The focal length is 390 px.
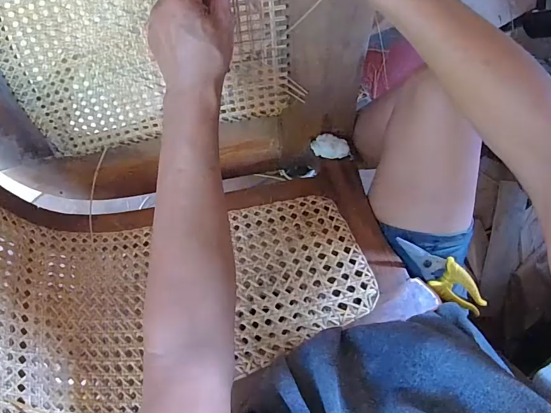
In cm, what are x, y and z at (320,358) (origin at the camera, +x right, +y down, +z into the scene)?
(4.0, 13.4, 32.2)

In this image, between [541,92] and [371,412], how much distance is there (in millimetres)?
269

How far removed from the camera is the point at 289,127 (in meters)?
0.526

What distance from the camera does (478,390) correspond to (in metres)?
0.211

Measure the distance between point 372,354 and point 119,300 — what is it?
11.46 inches

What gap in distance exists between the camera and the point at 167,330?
284 mm

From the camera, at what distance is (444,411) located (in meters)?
0.226

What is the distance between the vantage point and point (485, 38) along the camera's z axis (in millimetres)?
225

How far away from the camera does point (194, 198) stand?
307 mm

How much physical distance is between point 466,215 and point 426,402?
0.899 ft

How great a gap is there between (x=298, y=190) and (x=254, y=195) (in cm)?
5.9

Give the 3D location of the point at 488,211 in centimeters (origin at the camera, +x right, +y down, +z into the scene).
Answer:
(59.2, 1.7, 95.9)

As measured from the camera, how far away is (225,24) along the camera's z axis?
31.2 cm

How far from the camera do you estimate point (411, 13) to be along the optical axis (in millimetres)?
243

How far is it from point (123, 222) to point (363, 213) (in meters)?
0.322

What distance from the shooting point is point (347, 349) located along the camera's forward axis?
0.340 metres

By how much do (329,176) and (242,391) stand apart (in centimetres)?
30.5

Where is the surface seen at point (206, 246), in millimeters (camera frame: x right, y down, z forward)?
(-55, 32, 306)
